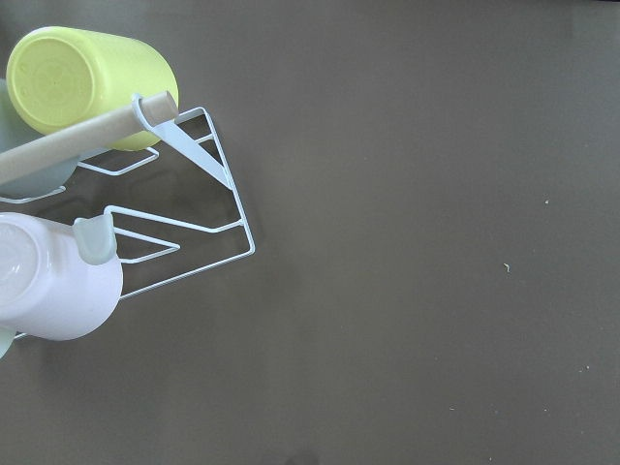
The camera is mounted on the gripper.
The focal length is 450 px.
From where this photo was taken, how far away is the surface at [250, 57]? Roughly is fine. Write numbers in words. Forty centimetres
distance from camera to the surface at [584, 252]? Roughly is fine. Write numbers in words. Thirty-seven centimetres
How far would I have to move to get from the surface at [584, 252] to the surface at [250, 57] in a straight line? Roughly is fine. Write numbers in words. Thirty-three centimetres
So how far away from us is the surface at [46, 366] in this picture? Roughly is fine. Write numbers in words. Thirty-nine centimetres
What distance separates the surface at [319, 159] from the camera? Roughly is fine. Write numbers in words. Thirty-nine centimetres
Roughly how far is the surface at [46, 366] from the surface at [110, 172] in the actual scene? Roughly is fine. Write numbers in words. Eighteen centimetres
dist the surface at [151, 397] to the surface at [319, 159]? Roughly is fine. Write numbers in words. Twenty-five centimetres
